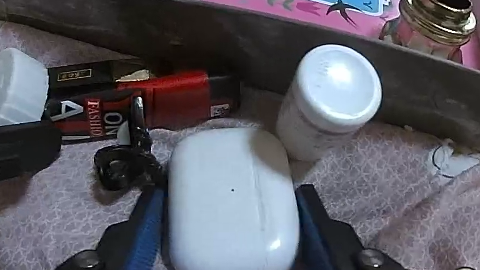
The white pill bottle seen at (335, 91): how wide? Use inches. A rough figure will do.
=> It's about 1 in across.
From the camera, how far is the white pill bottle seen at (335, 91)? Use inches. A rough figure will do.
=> Somewhere near 4 in.
